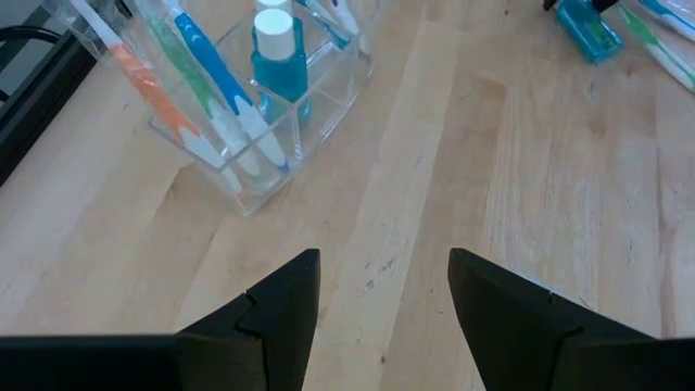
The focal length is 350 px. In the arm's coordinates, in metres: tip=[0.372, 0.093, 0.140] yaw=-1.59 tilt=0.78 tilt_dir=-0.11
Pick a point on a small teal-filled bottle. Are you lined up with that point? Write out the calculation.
Small teal-filled bottle: pixel (278, 55)
Where the gripper would land, going straight down: (348, 314)
Error right in the picture ≈ -0.049 m
Error up in the picture ≈ 0.142 m
Picture right, in the arm's axes = (cos(yaw), sin(yaw)) = (cos(-1.59), sin(-1.59)) = (-0.019, -1.000)
Picture up, in the arm's axes = (-sin(yaw), cos(yaw)) = (1.000, -0.019)
Move = error right * picture right + error up * picture up = -0.049 * (-0.019, -1.000) + 0.142 * (1.000, -0.019) = (0.143, 0.046) m
Target = tip + move = (0.372, 0.093) + (0.143, 0.046) = (0.515, 0.139) m
Length of the move = sqrt(0.143^2 + 0.046^2) = 0.150 m
Lined up (within 0.02 m)? 0.150 >= 0.02, so no
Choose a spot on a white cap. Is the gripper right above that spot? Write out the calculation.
White cap: pixel (274, 22)
Where the gripper would land, going straight down: (348, 314)
Error right in the picture ≈ -0.051 m
Error up in the picture ≈ 0.152 m
Picture right, in the arm's axes = (cos(yaw), sin(yaw)) = (cos(-1.59), sin(-1.59)) = (-0.019, -1.000)
Picture up, in the arm's axes = (-sin(yaw), cos(yaw)) = (1.000, -0.019)
Move = error right * picture right + error up * picture up = -0.051 * (-0.019, -1.000) + 0.152 * (1.000, -0.019) = (0.153, 0.048) m
Target = tip + move = (0.372, 0.093) + (0.153, 0.048) = (0.525, 0.141) m
Length of the move = sqrt(0.153^2 + 0.048^2) = 0.160 m
Lined up (within 0.02 m)? 0.160 >= 0.02, so no
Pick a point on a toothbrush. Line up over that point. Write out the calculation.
Toothbrush: pixel (201, 47)
Where the gripper would land, going straight down: (348, 314)
Error right in the picture ≈ -0.087 m
Error up in the picture ≈ 0.125 m
Picture right, in the arm's axes = (cos(yaw), sin(yaw)) = (cos(-1.59), sin(-1.59)) = (-0.019, -1.000)
Picture up, in the arm's axes = (-sin(yaw), cos(yaw)) = (1.000, -0.019)
Move = error right * picture right + error up * picture up = -0.087 * (-0.019, -1.000) + 0.125 * (1.000, -0.019) = (0.127, 0.085) m
Target = tip + move = (0.372, 0.093) + (0.127, 0.085) = (0.499, 0.178) m
Length of the move = sqrt(0.127^2 + 0.085^2) = 0.153 m
Lined up before moving (within 0.02 m)? 0.153 >= 0.02, so no
